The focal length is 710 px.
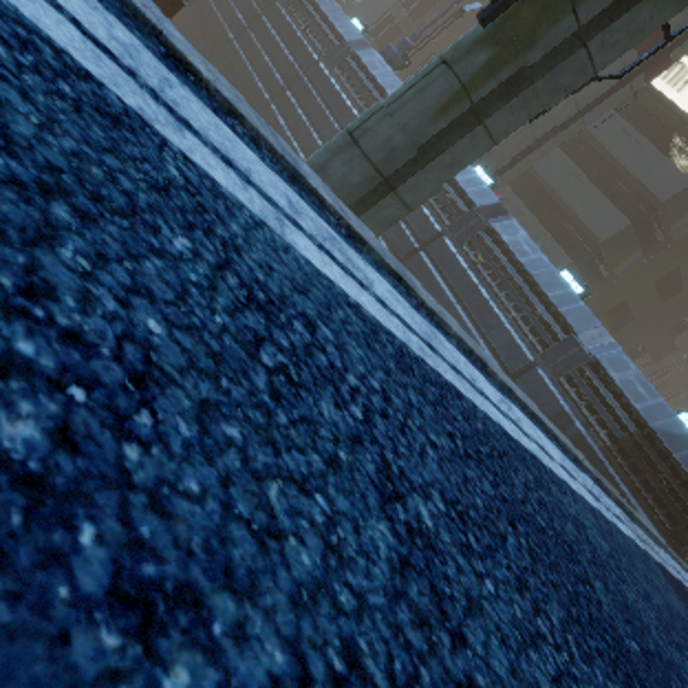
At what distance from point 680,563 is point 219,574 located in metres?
14.5

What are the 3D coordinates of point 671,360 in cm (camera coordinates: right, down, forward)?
(2491, 122, 5910)

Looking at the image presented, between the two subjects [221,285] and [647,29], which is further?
[647,29]

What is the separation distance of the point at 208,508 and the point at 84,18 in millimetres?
1342

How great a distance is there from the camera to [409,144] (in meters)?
11.6

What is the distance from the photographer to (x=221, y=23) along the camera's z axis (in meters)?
36.8

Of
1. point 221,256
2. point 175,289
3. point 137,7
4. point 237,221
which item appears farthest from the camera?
point 137,7

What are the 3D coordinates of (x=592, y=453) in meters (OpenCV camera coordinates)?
(6.60, 2.97, 20.50)

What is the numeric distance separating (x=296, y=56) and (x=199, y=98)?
32.9 metres

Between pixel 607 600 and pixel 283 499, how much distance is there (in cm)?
246

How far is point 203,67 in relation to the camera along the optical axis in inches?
98.0

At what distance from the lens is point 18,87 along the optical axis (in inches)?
40.7

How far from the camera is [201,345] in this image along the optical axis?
1051 millimetres

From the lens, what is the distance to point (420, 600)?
1.20 metres

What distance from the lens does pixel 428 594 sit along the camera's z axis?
1.26m

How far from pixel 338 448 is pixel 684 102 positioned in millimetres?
39363

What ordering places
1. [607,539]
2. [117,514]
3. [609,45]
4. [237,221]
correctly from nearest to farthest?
[117,514] → [237,221] → [607,539] → [609,45]

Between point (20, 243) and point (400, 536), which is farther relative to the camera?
point (400, 536)

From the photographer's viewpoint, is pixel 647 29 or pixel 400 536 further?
pixel 647 29

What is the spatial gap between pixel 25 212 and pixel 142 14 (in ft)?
5.37

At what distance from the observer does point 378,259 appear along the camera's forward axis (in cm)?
359

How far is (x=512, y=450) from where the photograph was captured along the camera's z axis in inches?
134

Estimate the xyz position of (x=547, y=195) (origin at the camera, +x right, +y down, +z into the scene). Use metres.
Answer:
(10.43, -7.89, 39.00)
